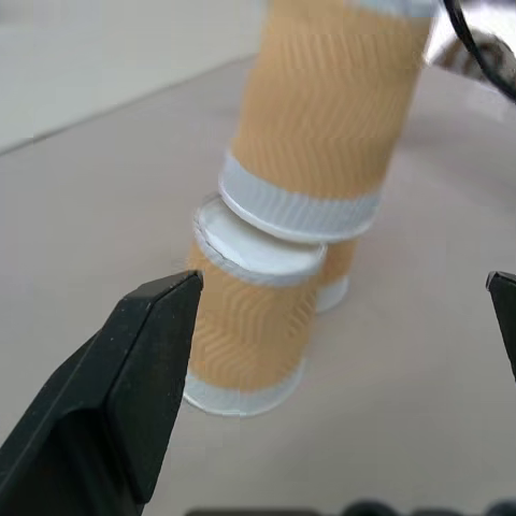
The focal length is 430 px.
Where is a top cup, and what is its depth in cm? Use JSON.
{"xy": [319, 119], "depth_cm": 14.5}
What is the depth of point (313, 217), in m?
0.16
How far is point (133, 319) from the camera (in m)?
0.07
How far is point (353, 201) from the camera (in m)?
0.17
